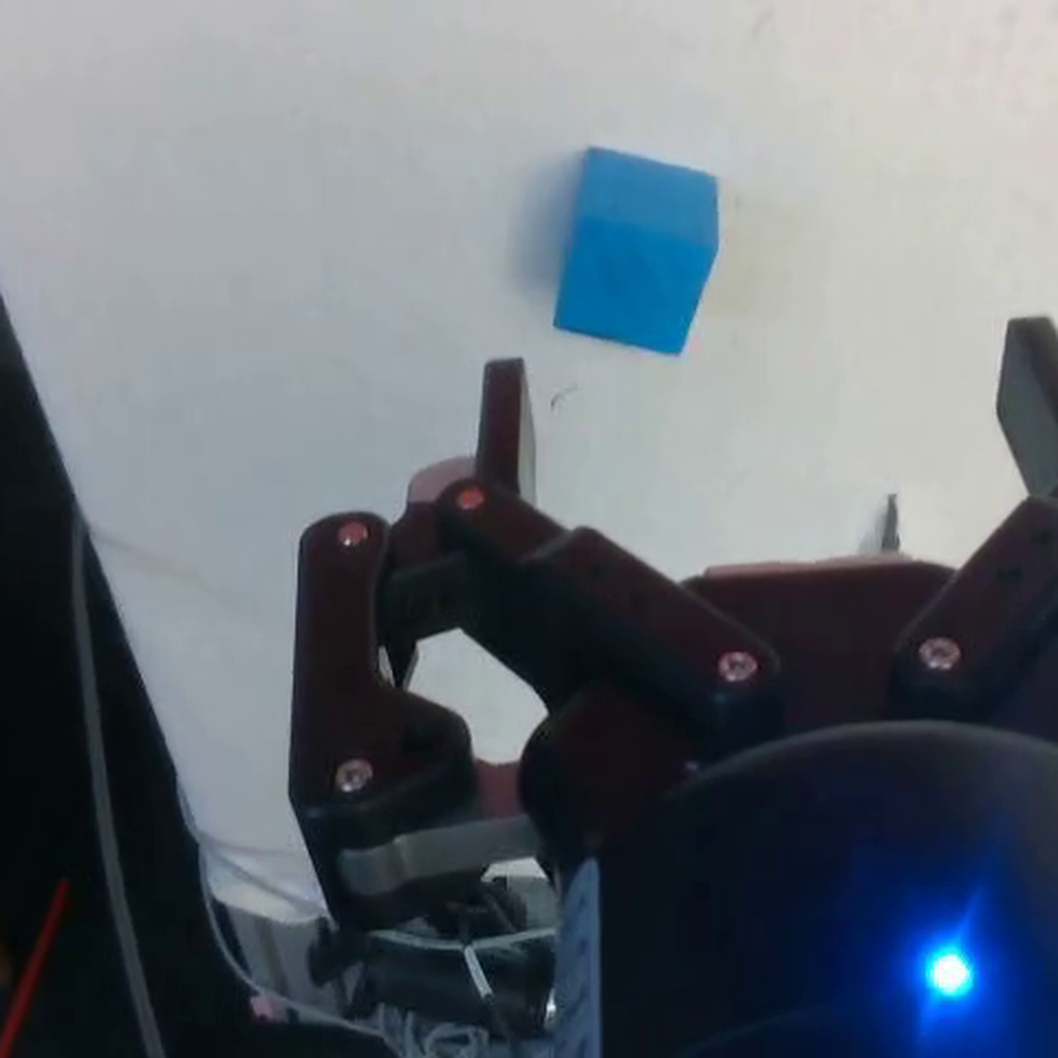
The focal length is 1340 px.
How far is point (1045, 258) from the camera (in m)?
0.502
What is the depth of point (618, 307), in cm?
47.4
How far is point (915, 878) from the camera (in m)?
0.107
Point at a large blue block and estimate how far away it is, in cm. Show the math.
Position in the image: (635, 252)
Opposite edges: (618, 341), (659, 161)
Apparent span = sqrt((659 - 618)^2 + (341 - 161)^2) = 185 px
Actual span ≈ 6.5 cm
Distance from the camera = focal length * actual span / apparent span = 1340 * 6.5 / 185 = 47.1 cm
